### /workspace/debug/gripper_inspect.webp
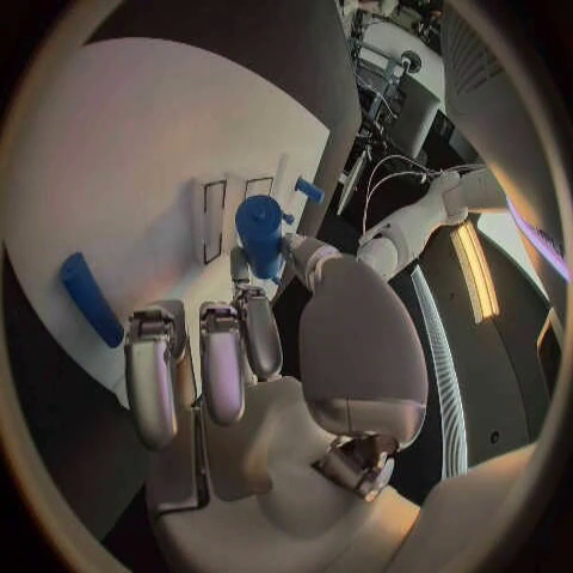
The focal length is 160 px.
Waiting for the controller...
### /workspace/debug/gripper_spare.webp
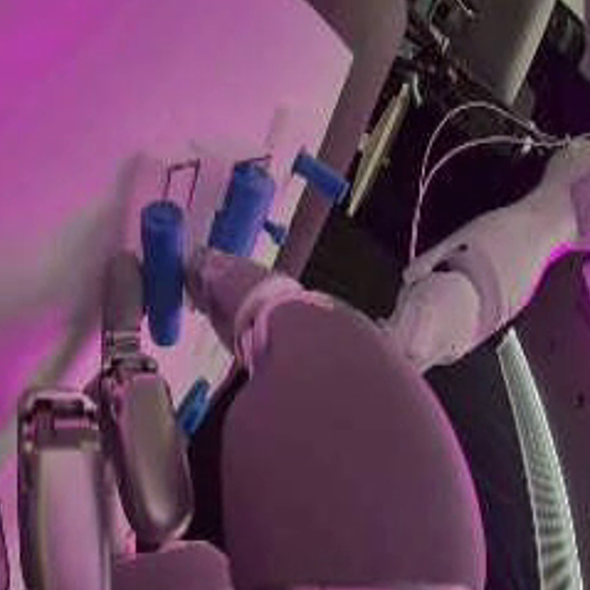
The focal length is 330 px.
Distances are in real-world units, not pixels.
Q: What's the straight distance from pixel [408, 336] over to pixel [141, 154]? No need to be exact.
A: 34 centimetres
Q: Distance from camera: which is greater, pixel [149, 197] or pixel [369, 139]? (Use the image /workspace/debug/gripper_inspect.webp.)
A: pixel [369, 139]
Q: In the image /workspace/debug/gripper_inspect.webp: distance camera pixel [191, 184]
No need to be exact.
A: 9 centimetres
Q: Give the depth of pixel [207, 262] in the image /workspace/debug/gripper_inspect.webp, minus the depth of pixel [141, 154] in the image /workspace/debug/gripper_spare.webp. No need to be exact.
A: 2 centimetres
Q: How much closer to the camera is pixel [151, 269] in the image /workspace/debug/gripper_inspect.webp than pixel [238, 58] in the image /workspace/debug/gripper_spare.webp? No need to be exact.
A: 4 centimetres
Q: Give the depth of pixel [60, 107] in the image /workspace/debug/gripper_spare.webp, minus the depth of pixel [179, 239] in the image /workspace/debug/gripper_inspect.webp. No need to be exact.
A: -3 centimetres
